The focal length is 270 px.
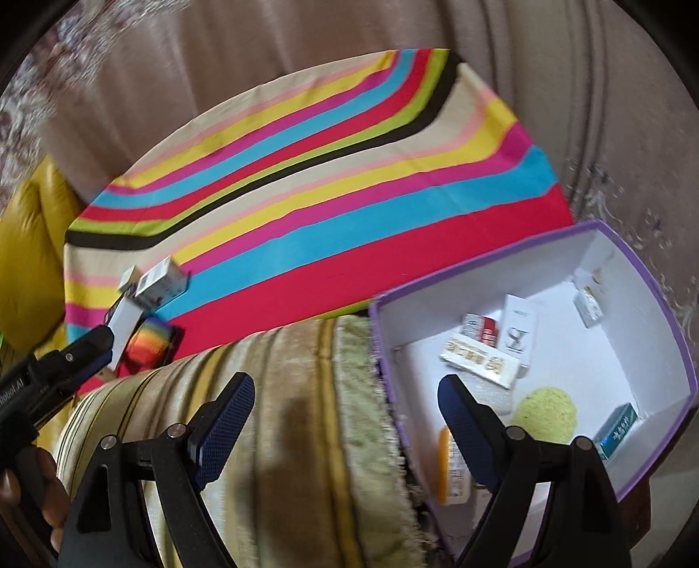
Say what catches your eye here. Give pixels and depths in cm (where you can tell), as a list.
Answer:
- teal carton (618, 431)
- yellow seat (26, 236)
- plush striped cushion (306, 393): 14.8 cm
- purple-rimmed white box (628, 306)
- green sponge (548, 413): 21.0 cm

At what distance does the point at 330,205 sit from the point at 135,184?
61.8 cm

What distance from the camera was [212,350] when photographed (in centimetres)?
20.4

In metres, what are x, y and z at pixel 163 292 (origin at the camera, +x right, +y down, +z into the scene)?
(-0.240, -0.014, 0.298)

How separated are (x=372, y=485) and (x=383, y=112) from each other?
582 millimetres

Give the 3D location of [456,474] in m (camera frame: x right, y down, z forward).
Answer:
(0.093, 0.143, 0.176)

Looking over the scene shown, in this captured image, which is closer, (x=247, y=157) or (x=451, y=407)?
(x=451, y=407)

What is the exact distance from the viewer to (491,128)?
28.8 centimetres

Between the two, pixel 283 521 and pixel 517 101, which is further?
pixel 517 101

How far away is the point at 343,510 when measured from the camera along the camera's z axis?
0.096m

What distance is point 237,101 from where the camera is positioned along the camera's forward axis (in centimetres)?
48.2

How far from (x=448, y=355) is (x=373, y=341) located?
88 mm

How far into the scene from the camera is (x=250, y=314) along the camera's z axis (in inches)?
10.16

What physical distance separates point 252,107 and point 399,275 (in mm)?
587

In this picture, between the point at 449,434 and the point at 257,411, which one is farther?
the point at 449,434

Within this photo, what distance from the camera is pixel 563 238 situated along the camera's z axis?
208 millimetres

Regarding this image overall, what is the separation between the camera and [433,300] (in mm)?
243

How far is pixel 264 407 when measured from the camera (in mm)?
138
